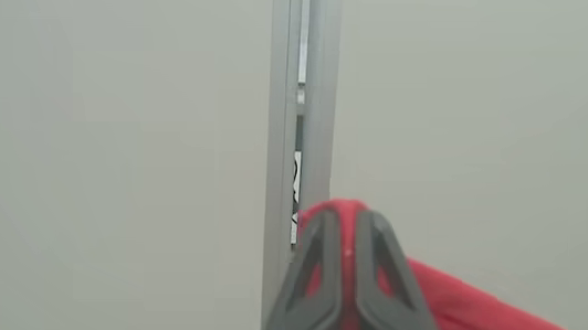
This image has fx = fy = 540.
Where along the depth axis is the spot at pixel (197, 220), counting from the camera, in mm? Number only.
621
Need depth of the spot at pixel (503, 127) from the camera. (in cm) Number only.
67.7
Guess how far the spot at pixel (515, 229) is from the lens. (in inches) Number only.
27.5
